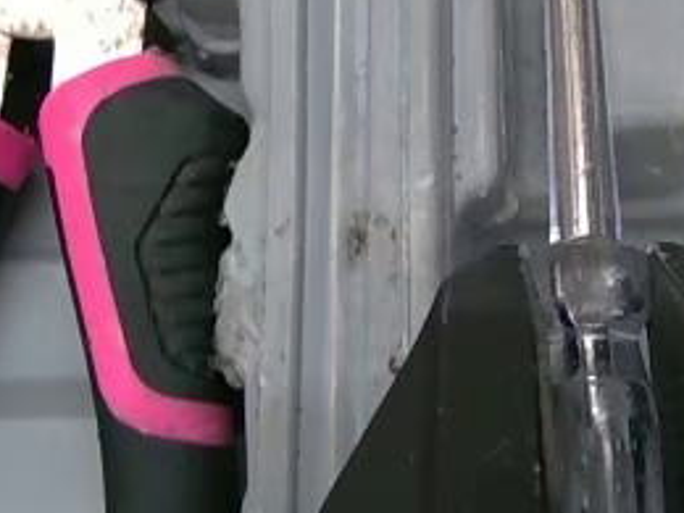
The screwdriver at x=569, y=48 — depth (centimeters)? approximately 10 centimeters
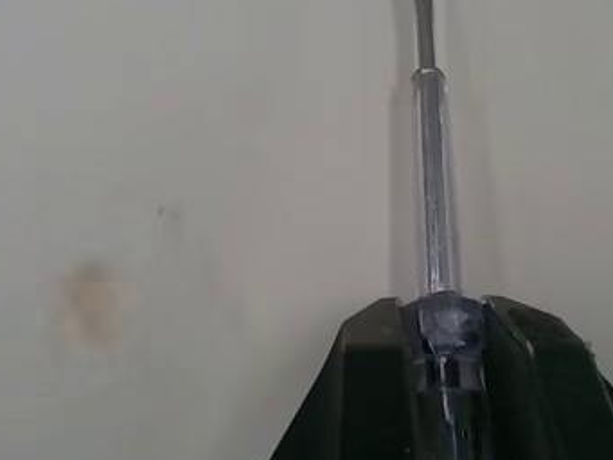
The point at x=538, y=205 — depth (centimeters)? approximately 11 centimeters
